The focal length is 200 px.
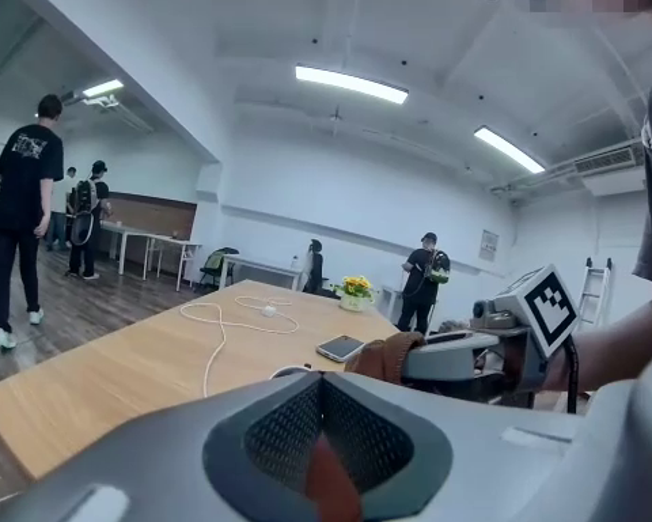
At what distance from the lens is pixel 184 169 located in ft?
10.066

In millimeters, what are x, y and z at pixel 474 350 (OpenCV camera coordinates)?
(130, 76, 147)

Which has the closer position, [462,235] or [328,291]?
[328,291]

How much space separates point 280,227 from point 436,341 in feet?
10.735

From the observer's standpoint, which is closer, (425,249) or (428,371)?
(428,371)

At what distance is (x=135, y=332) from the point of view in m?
0.317

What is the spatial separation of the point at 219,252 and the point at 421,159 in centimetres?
371.3

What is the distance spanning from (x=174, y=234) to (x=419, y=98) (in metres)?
4.251

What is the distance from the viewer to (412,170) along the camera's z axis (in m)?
3.220

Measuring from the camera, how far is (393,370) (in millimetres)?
158

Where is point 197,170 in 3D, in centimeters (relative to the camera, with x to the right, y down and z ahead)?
(-221.9, -160.6, 308.8)

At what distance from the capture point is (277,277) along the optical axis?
129.39 inches

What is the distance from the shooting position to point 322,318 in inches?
30.76

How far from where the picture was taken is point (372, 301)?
1.024 meters

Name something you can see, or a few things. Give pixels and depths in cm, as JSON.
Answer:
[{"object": "cloth", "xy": [385, 359], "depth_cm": 16.7}]

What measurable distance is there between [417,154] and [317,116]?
5.772ft

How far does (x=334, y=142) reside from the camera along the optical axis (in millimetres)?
3172

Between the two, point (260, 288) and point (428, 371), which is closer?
point (428, 371)
